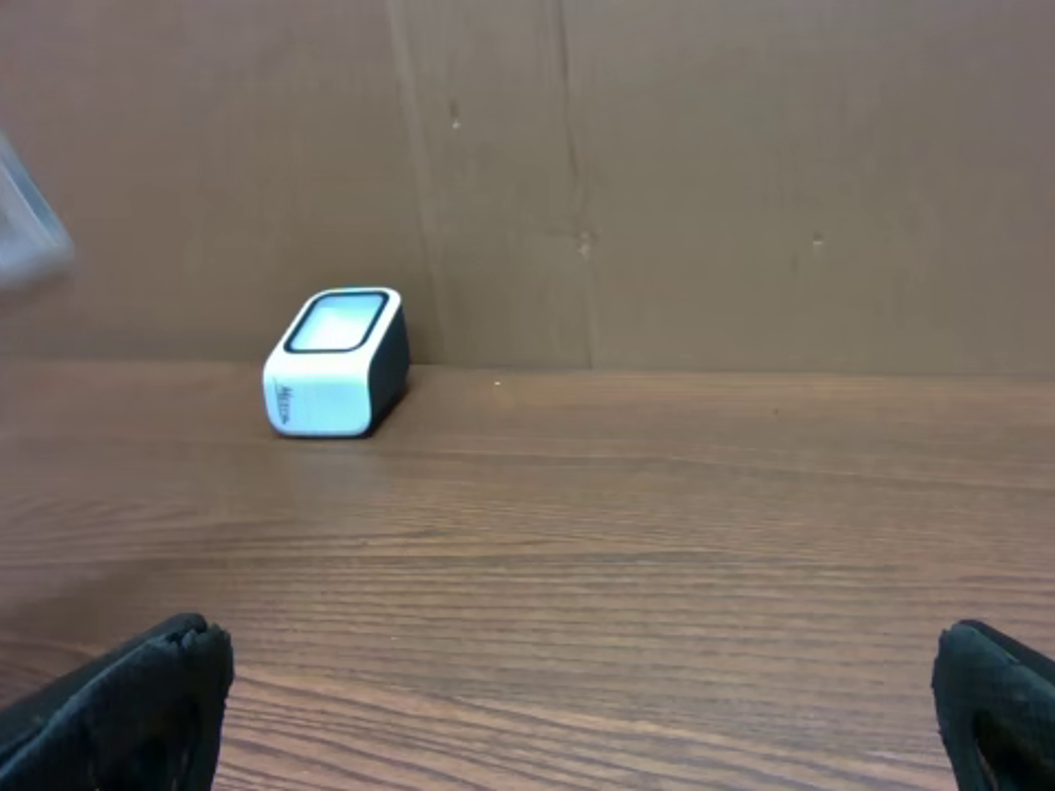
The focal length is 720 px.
Find the true width of the white barcode scanner. Round it.
11 cm

How far back from the lens is the white barcode scanner? Round it.
55 cm

